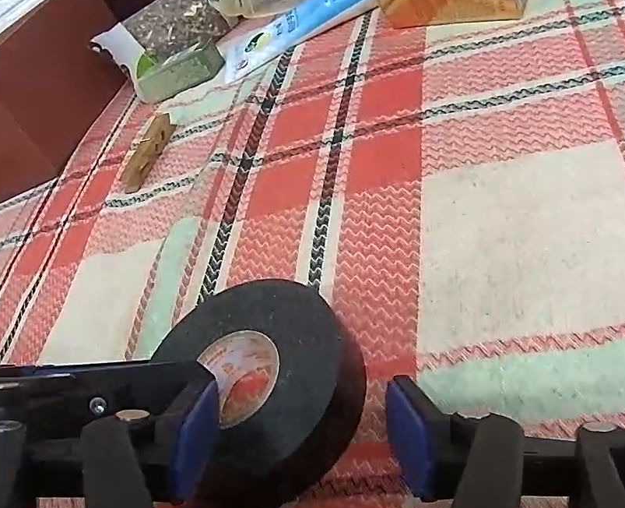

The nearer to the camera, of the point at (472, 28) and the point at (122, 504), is the point at (122, 504).
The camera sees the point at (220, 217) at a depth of 273 millimetres.
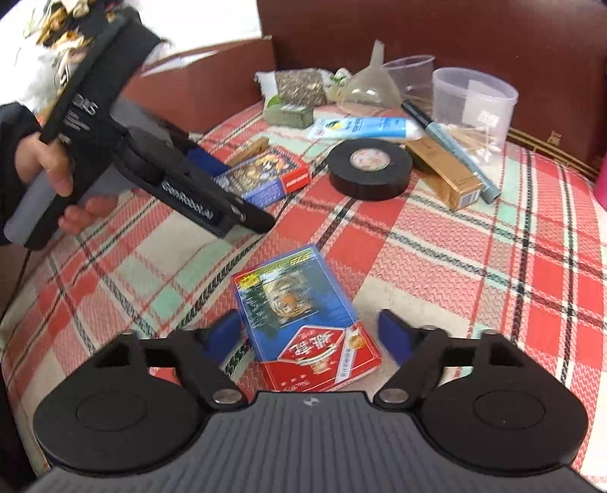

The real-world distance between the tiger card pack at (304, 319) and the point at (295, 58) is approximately 430 millimetres.
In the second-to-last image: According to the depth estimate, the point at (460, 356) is 166 millimetres from the camera.
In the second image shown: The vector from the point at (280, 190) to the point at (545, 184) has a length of 280 millimetres.
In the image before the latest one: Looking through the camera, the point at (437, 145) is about 235 millimetres away.
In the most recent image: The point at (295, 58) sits 395 millimetres from the camera.
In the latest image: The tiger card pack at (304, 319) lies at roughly 138 millimetres from the camera.
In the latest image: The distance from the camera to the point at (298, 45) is 374 millimetres.
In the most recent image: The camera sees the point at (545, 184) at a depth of 224 millimetres.
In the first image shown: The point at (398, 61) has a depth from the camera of 294 millimetres.
